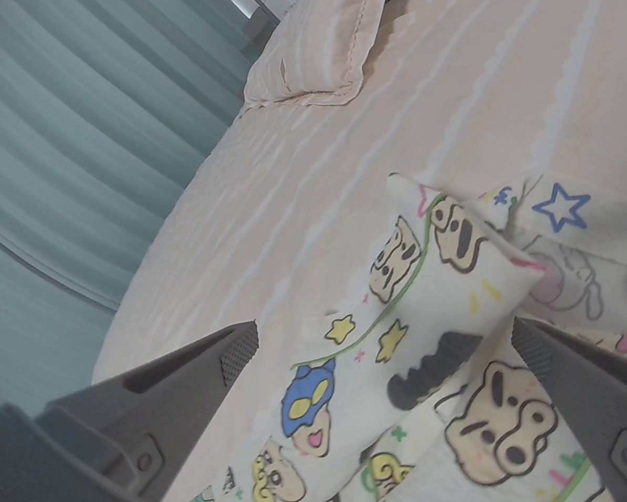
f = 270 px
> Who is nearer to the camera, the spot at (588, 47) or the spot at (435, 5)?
the spot at (588, 47)
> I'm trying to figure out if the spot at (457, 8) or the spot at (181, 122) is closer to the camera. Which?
the spot at (457, 8)
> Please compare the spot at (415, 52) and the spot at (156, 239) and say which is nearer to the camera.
the spot at (415, 52)
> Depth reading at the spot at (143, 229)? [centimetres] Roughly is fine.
142 cm
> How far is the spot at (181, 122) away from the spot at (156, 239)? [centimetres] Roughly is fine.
61 cm
